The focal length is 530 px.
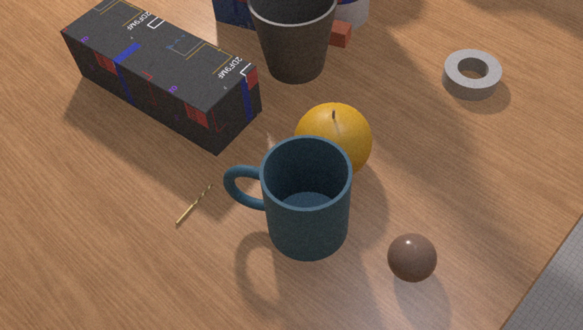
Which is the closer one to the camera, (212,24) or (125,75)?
(125,75)

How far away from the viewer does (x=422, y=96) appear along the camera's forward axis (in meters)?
0.56

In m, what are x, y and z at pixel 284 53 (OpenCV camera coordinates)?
(-0.007, -0.112, 0.533)

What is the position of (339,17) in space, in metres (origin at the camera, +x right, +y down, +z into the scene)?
(0.055, -0.169, 0.605)

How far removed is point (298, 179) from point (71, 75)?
0.31 metres

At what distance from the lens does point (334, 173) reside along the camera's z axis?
0.45 m

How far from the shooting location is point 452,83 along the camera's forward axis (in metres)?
0.55

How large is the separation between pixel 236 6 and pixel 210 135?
0.19m

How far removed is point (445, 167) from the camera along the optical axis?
50.4 centimetres

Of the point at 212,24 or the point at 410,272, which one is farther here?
the point at 212,24

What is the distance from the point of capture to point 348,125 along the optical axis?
1.499ft

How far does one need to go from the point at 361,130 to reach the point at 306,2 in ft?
0.61

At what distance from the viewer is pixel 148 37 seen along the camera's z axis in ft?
1.76

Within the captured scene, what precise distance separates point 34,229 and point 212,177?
0.17 m

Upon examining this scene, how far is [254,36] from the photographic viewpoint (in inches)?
24.69

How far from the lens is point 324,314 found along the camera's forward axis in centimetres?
42.6

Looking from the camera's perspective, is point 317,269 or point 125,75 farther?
point 125,75
